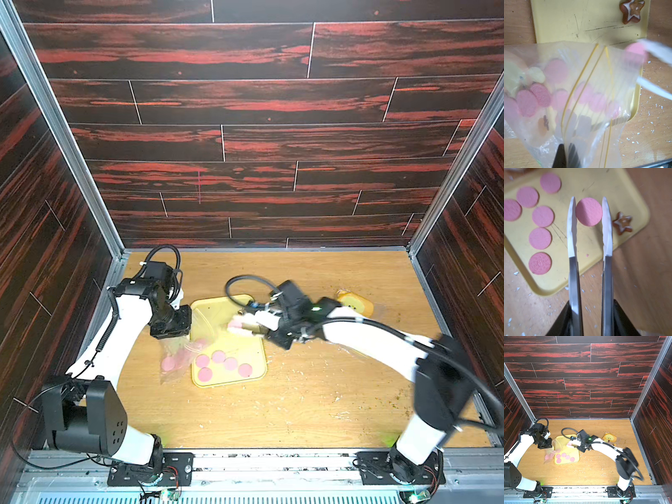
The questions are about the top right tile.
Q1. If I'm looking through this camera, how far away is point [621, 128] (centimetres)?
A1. 33.4 centimetres.

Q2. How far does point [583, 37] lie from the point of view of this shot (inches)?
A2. It's roughly 8.7 inches from the lens.

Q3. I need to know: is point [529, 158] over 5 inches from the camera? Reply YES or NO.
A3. YES

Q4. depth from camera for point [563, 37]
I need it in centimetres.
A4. It's 20.3 centimetres away.

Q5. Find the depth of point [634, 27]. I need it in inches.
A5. The camera is 10.5 inches from point [634, 27].

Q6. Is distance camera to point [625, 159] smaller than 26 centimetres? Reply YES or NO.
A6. NO

